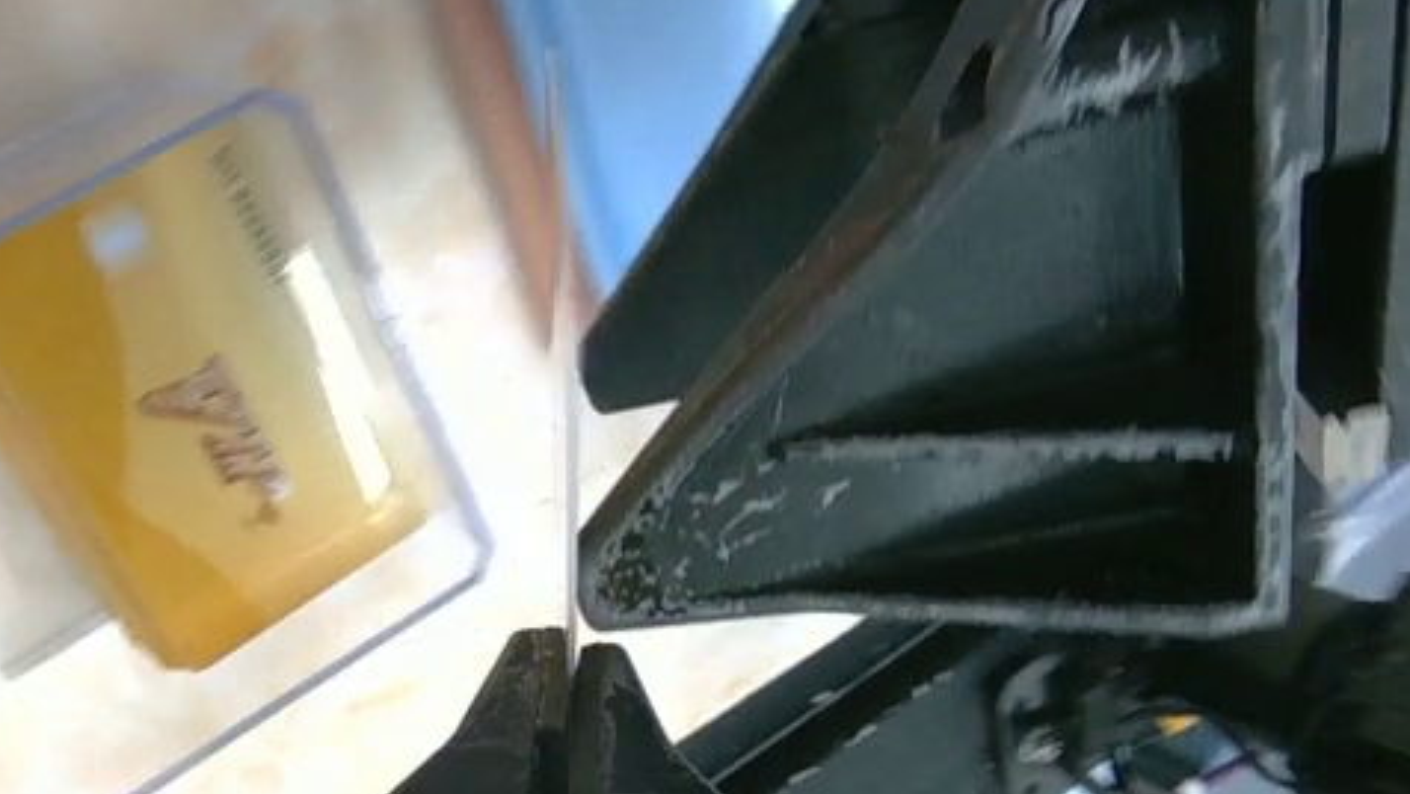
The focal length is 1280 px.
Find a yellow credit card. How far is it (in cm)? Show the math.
Position in the image: (149, 333)
Edges: (80, 195), (323, 588)
Size in the image = sqrt((323 - 80)**2 + (588 - 195)**2) = 462 px
Physical size ~ 8.1 cm
Depth = focal length * physical size / size in the image = 1280 * 8.1 / 462 = 22.4 cm
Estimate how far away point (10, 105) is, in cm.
22.6
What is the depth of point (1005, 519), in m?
0.149
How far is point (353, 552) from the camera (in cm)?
24.3
